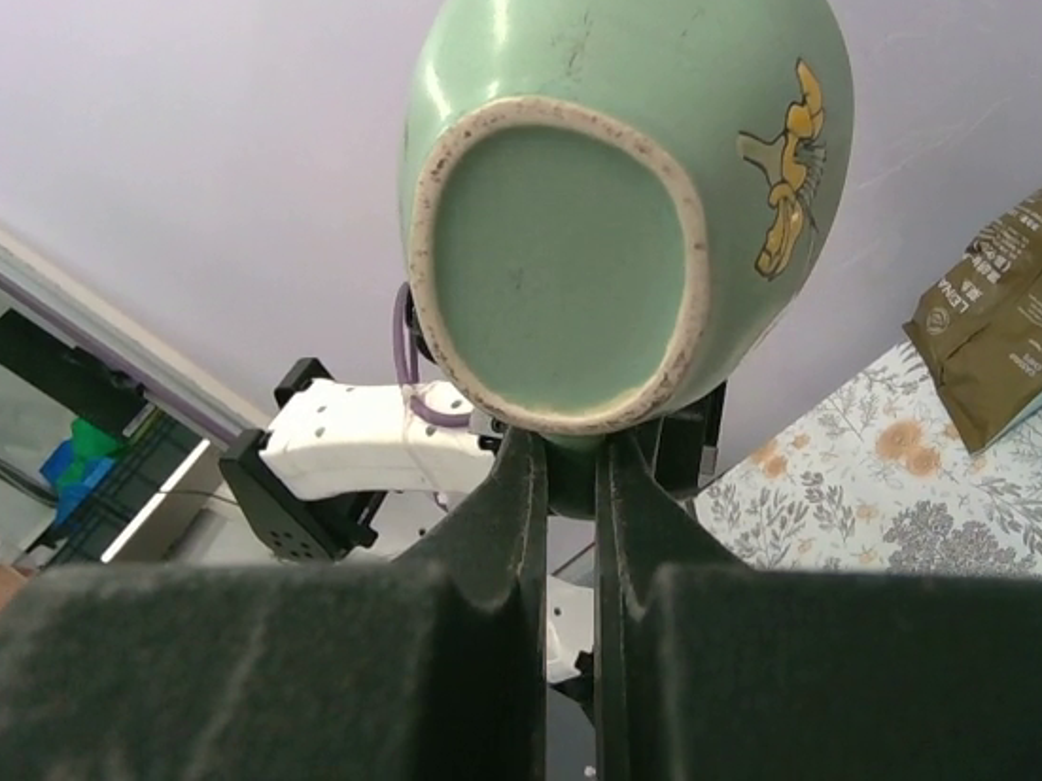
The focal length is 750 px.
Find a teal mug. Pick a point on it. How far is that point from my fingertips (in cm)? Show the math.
Where the fingertips would meet: at (578, 431), depth ≈ 14.9 cm
Teal mug: at (628, 129), depth ≈ 8.8 cm
Ahead = object depth - fingertip depth = 8.8 - 14.9 = -6.1 cm
Right of the fingertips ≈ 0.7 cm
Down from the fingertips ≈ -4.4 cm
Total distance = √(ahead² + right² + down²) = √((-6.1)² + 0.7² + (-4.4)²) = 7.6 cm
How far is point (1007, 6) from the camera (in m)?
0.681
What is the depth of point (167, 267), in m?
0.770
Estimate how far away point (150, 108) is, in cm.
70.4
